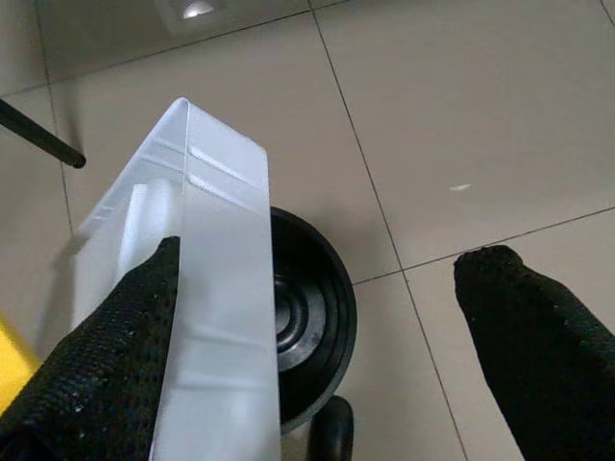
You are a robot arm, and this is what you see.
Of point (329, 201) and the bin located at (313, 316), the more remote from the camera is point (329, 201).
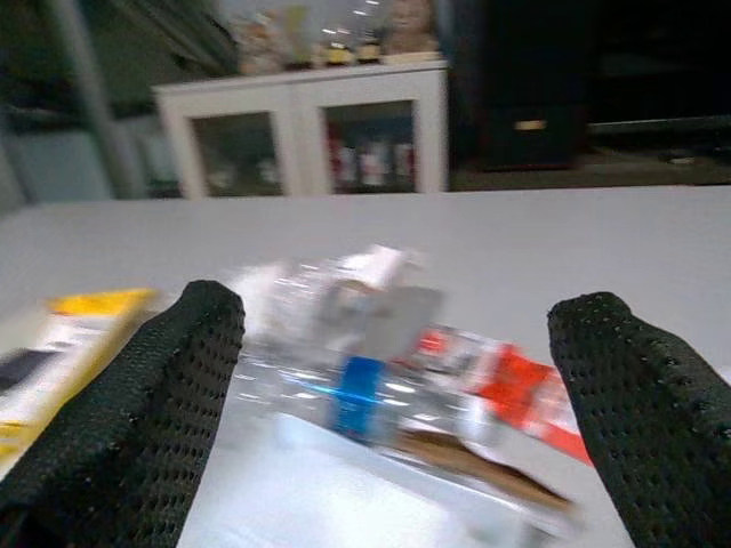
Of point (282, 275) and point (374, 373), the more remote from the camera is point (282, 275).
